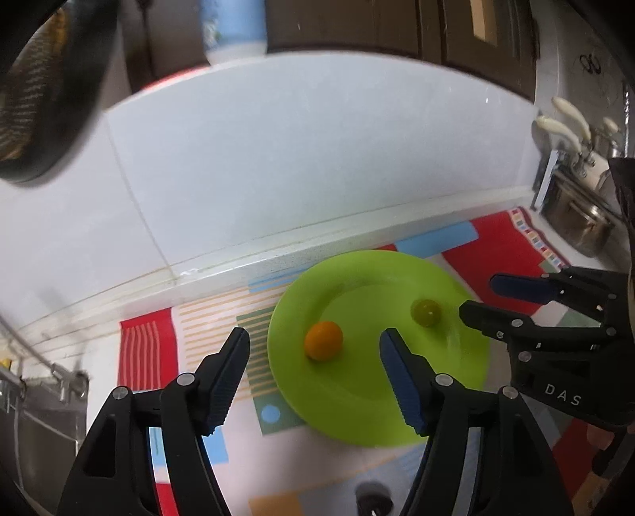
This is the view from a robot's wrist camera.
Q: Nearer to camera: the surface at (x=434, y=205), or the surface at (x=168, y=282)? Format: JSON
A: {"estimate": "surface at (x=168, y=282)"}
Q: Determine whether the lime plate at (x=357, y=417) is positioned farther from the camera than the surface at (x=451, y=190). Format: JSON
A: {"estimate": false}
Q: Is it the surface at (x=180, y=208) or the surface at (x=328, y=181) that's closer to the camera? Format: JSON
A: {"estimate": "surface at (x=180, y=208)"}
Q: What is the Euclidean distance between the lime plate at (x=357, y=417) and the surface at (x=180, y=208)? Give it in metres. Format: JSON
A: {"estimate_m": 0.246}
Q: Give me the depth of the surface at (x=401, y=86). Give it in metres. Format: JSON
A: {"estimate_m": 0.187}
